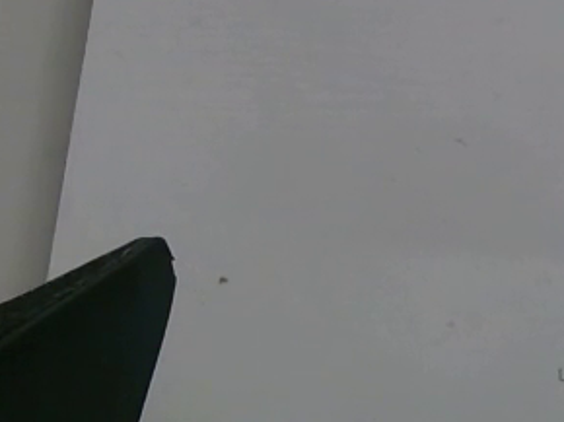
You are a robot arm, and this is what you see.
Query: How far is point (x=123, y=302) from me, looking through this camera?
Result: Roughly 0.138 metres
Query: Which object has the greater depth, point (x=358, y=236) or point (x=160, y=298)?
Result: Point (x=358, y=236)
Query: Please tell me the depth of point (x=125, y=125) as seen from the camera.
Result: Roughly 0.375 metres
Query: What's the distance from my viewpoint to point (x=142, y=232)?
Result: Roughly 0.363 metres
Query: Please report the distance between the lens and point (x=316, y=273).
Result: Roughly 0.321 metres
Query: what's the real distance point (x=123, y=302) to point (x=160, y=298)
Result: Roughly 0.019 metres
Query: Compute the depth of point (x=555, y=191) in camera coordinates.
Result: Roughly 0.279 metres
